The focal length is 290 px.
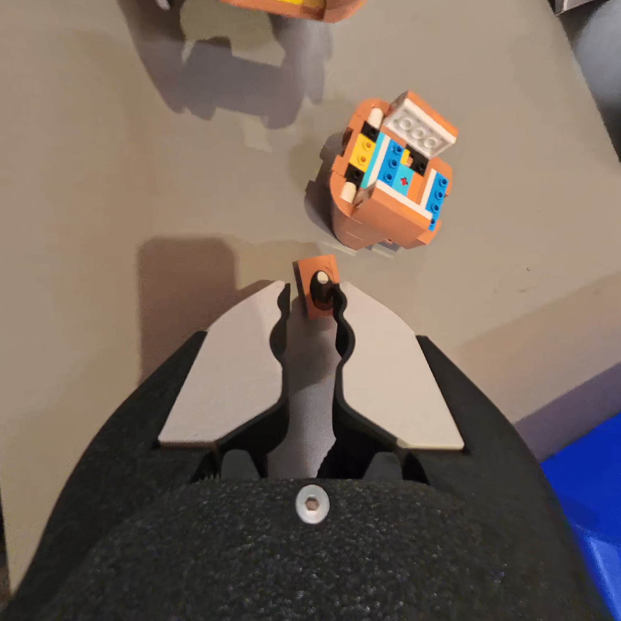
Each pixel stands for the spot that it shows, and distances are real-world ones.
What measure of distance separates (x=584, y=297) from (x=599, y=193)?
0.272 ft

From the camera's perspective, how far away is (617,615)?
0.434 ft

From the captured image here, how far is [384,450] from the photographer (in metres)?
0.067

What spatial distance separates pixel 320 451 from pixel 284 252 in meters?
0.113

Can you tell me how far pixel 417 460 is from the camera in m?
0.062

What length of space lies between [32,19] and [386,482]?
0.254 m

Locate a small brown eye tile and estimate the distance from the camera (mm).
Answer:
(317, 287), 151 mm

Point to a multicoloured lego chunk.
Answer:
[393, 176]

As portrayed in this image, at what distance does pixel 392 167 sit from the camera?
14.2 centimetres

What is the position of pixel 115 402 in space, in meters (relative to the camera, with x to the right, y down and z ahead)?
(-0.095, 0.044, 0.142)

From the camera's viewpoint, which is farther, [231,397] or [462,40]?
[462,40]

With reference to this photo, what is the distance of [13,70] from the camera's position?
0.141 meters

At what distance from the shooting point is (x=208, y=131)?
0.520 ft

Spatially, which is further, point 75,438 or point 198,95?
point 198,95

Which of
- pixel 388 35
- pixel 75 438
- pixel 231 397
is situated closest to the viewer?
pixel 231 397

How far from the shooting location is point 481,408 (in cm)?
7.2

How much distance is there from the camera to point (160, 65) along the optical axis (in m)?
0.155

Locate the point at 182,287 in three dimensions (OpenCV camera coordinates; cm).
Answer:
(-6.7, -1.2, 15.1)

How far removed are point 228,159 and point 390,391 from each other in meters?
0.151
